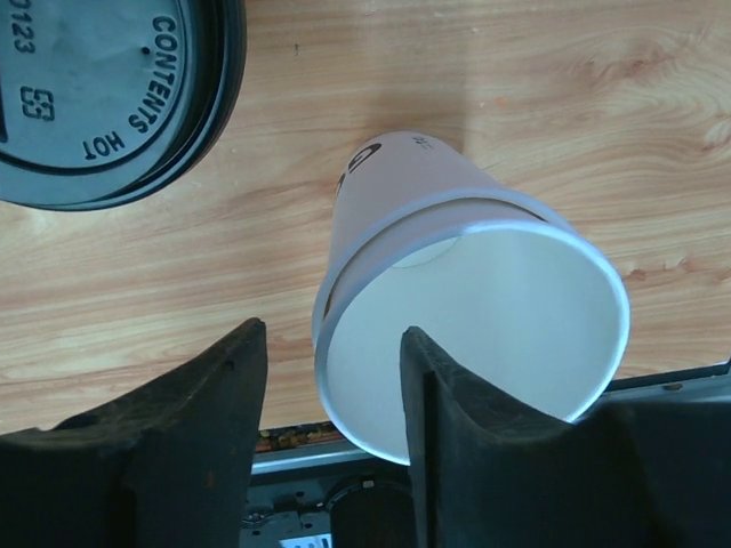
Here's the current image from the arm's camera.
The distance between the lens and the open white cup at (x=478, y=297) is 20.4 centimeters.
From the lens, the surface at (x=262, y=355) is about 14.3 centimeters away.
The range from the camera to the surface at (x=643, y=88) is 23.2 centimeters.
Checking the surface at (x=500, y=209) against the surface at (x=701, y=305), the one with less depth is the surface at (x=500, y=209).
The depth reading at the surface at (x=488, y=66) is 21.9 centimeters.
